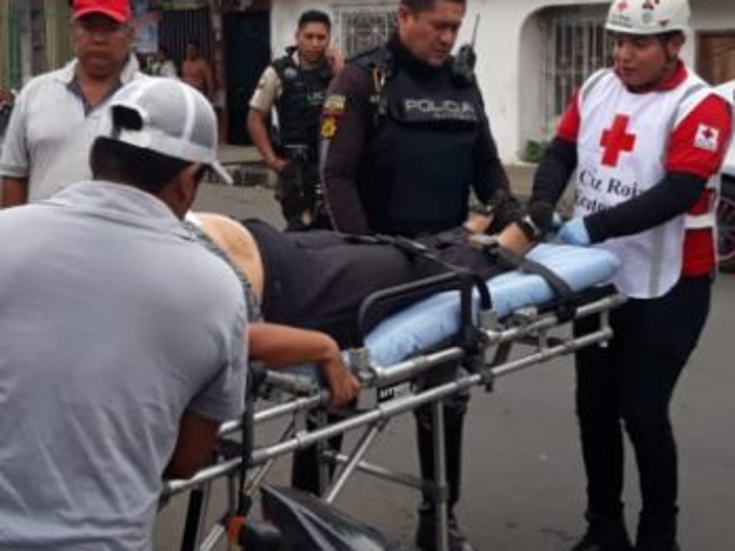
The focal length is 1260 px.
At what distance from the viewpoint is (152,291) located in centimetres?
193

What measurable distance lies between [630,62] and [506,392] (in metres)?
2.60

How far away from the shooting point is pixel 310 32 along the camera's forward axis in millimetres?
6750

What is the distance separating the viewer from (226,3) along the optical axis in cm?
1924

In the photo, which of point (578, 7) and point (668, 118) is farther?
point (578, 7)

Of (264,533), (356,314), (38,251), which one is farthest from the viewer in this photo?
(356,314)

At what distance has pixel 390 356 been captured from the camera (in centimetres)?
317

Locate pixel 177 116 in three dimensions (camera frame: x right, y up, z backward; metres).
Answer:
(-0.30, 0.25, -2.00)

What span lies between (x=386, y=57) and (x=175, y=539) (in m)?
1.81

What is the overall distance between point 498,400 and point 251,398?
11.5 feet

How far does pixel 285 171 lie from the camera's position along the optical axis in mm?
6758

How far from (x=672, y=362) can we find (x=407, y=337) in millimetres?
1120

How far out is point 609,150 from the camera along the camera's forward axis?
4.03m

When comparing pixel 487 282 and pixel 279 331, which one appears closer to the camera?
pixel 279 331

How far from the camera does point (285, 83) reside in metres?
7.02

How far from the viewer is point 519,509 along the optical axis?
4.72 metres

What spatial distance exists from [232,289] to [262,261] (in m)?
1.22

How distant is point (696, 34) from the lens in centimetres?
1421

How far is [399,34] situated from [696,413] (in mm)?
2672

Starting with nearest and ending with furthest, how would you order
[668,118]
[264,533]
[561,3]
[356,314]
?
[264,533] < [356,314] < [668,118] < [561,3]

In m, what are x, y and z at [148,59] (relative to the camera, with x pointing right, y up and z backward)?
(-3.62, 3.56, -20.53)

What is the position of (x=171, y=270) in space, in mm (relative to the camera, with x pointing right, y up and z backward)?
(-303, 9, -1952)

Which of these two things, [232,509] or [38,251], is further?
[232,509]
